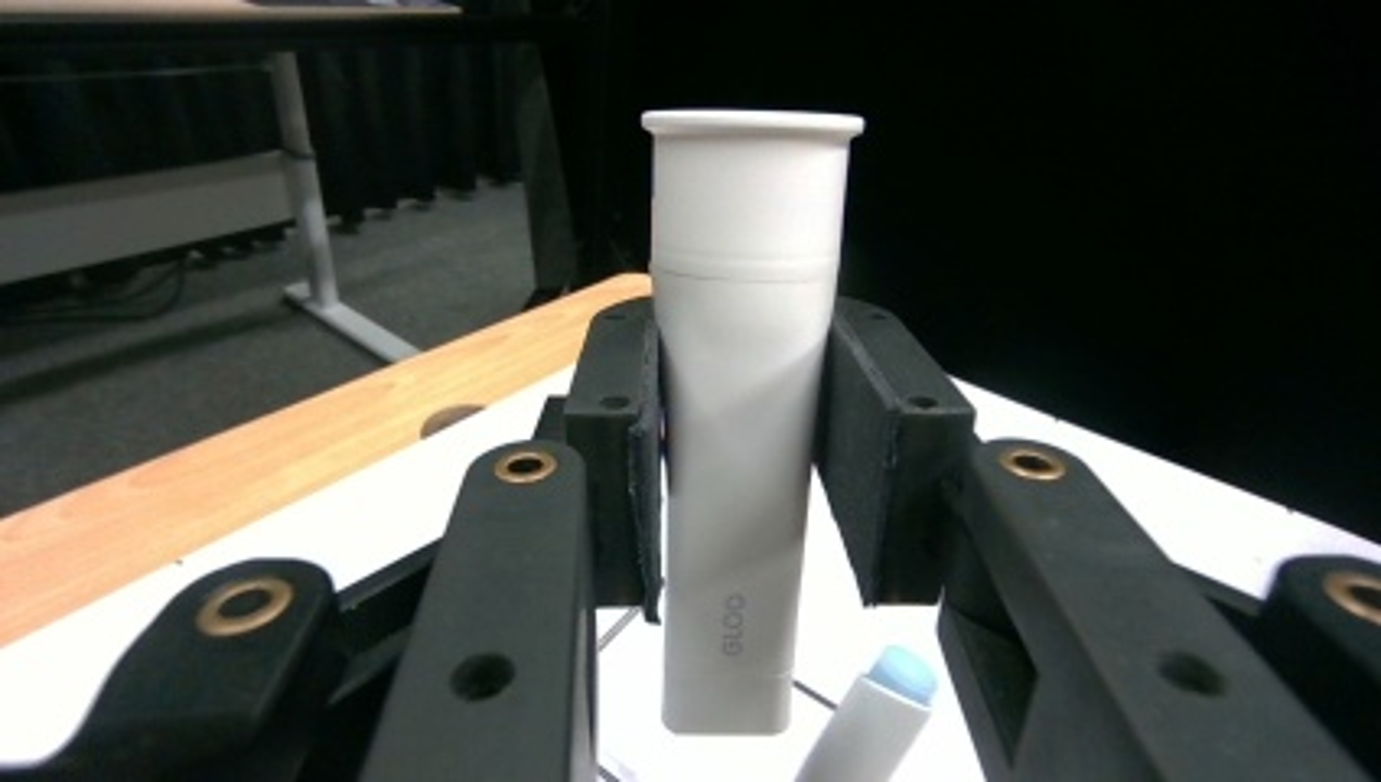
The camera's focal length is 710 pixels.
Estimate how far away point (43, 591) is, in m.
0.285
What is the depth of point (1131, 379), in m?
0.616
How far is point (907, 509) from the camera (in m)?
0.083
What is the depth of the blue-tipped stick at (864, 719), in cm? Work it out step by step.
Actual size ≈ 1.2 cm
Endpoints: (838, 704), (910, 747)
Size in the image = sqrt((910 - 838)^2 + (747 - 704)^2) = 84 px
Depth = focal length * actual size / size in the image = 710 * 1.2 / 84 = 10.1 cm
